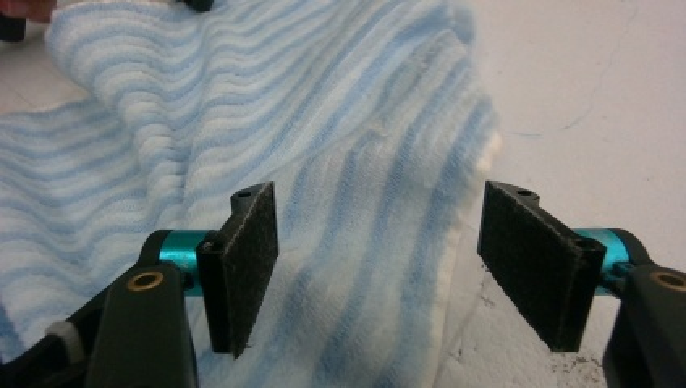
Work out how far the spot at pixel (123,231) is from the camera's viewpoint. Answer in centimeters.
15.2
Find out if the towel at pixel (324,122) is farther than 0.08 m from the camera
yes
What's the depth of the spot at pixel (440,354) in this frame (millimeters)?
117
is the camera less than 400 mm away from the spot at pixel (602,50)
yes
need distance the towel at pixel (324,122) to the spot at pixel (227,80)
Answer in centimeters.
6.8
